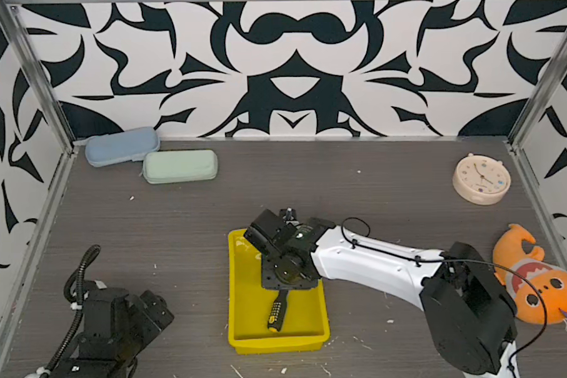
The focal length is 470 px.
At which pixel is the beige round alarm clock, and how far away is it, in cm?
(480, 179), 112.2 cm
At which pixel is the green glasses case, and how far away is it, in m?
(186, 164), 1.145 m
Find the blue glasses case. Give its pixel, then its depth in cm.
(100, 151), 118.1 cm
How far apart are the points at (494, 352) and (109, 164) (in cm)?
94.7
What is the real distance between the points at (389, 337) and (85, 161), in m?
0.809
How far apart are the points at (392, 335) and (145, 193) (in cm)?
63.9
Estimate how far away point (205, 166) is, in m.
1.124
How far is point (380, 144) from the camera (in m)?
1.268
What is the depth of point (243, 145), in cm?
125.5
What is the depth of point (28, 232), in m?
1.112
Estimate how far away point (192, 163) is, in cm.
114.4
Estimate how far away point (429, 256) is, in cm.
56.7
